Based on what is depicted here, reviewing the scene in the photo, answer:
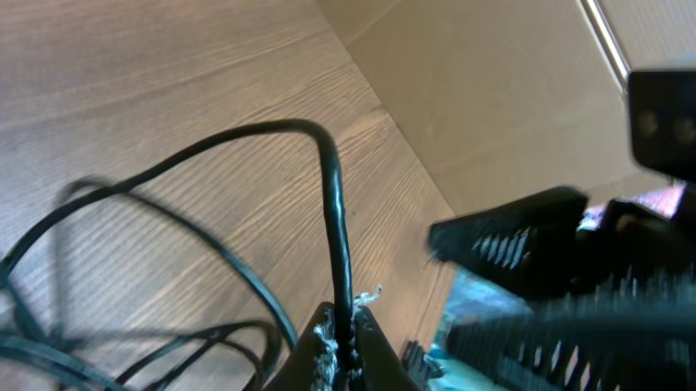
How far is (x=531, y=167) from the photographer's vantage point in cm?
79.9

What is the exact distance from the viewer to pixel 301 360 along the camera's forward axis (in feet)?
0.207

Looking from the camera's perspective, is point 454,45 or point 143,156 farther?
point 454,45

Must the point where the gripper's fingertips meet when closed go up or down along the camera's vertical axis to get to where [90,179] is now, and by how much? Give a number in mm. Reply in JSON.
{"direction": "up", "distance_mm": 52}

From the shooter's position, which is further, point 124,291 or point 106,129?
point 106,129

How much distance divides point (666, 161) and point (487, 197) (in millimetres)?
776

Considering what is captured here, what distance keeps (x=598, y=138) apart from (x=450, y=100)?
305mm

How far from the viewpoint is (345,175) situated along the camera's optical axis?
680mm

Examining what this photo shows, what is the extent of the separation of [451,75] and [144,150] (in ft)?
2.026

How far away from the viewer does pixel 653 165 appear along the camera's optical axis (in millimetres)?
147

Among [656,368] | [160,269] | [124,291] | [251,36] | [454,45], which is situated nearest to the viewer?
[656,368]

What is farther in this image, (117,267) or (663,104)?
(117,267)

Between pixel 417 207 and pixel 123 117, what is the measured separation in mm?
597

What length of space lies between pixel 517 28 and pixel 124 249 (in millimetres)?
737

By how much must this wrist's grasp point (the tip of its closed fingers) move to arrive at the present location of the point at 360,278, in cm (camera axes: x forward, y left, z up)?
(52.2, -2.1, -11.0)

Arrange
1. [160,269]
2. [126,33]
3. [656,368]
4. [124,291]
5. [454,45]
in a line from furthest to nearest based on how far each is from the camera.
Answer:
[454,45], [126,33], [160,269], [124,291], [656,368]

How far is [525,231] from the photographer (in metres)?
0.178

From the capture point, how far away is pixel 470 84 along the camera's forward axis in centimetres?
76.0

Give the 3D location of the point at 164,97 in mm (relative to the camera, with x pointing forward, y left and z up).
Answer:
(476, 250, 134)

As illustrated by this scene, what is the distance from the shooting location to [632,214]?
16.8 cm

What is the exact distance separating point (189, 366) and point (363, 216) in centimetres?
38.5

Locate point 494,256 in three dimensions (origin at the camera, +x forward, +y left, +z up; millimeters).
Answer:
(182, -75, -31)

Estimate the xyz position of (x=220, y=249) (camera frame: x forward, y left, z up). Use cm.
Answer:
(45.9, 16.8, -6.9)

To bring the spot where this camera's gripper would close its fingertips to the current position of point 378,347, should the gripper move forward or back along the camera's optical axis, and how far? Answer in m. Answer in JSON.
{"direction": "back", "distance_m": 0.027}

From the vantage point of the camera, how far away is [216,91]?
0.538 metres

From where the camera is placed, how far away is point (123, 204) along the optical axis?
39.7 cm

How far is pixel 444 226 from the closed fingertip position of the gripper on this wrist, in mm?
98
